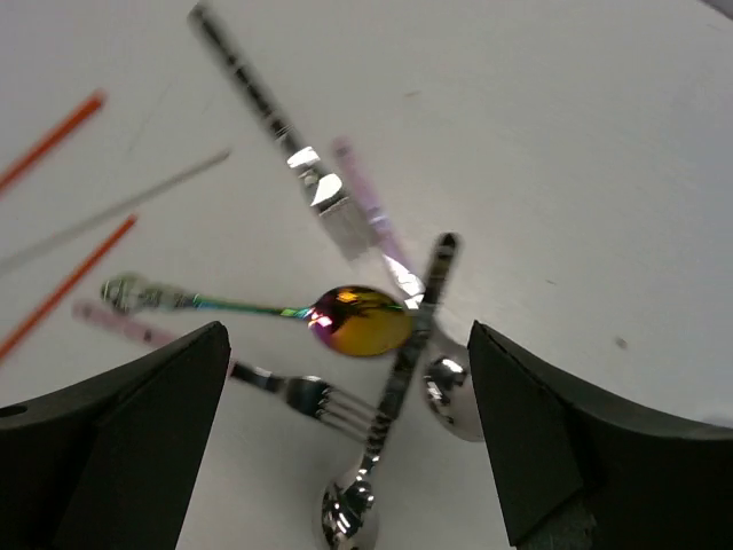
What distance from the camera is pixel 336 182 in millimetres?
288

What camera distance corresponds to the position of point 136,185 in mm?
290

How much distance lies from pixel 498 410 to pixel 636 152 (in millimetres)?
248

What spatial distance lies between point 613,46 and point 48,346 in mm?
414

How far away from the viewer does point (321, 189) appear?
287 mm

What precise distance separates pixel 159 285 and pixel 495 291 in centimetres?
21.2

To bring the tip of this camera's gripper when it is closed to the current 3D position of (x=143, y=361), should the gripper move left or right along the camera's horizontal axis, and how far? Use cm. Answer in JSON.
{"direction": "left", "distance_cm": 4.6}

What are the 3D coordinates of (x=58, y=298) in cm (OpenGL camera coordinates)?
(-19.7, -1.1, -28.5)

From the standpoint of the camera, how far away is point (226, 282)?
0.930 feet

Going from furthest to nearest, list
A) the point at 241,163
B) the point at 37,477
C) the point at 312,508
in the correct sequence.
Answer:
the point at 241,163, the point at 312,508, the point at 37,477

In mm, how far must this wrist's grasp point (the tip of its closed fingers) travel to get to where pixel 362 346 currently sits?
126

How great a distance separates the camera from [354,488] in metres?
0.269

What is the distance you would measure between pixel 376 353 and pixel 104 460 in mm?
202

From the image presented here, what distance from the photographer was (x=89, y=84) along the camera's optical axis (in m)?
0.297

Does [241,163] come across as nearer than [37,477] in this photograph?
No

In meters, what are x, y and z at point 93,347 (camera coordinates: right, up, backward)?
(-0.173, -0.042, -0.281)

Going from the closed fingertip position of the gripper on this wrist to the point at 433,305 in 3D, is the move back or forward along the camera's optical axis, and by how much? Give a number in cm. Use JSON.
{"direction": "forward", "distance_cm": 12.9}

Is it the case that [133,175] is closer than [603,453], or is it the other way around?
[603,453]

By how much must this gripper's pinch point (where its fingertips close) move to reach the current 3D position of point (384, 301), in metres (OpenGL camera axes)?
(0.017, 0.004, -0.128)

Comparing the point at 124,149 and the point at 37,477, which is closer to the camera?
the point at 37,477

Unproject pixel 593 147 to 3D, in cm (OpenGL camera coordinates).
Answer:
(14.6, 8.7, -28.7)

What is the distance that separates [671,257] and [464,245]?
13.1cm

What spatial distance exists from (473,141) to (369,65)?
8.5 centimetres

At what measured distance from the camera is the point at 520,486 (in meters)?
0.101

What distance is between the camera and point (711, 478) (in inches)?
1.93

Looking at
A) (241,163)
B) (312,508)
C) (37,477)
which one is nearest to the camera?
(37,477)

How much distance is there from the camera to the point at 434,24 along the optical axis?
29.6 centimetres
